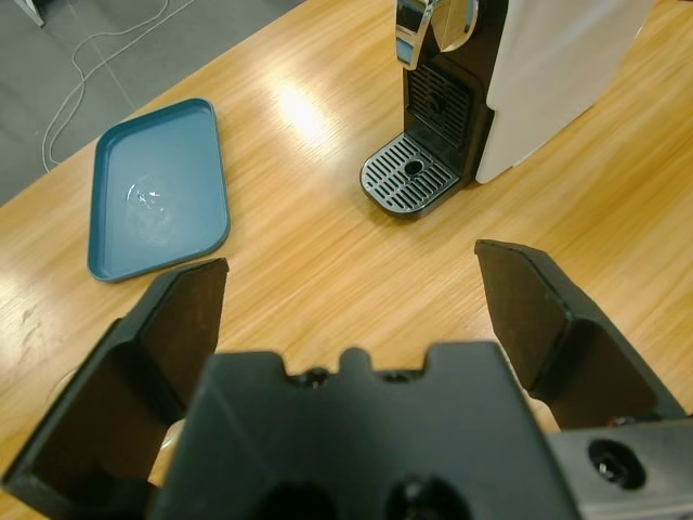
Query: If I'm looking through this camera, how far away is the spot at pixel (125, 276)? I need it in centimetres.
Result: The depth is 34.9 cm.
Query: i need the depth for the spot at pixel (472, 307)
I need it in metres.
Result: Its depth is about 0.291 m.
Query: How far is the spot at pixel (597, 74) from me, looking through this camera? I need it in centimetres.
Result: Around 28.5 cm.
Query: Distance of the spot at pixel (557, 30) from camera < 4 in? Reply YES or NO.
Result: NO
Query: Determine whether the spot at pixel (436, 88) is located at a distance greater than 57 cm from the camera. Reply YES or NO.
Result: NO
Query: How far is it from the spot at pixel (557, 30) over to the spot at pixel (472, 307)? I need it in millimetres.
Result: Roughly 206 mm.
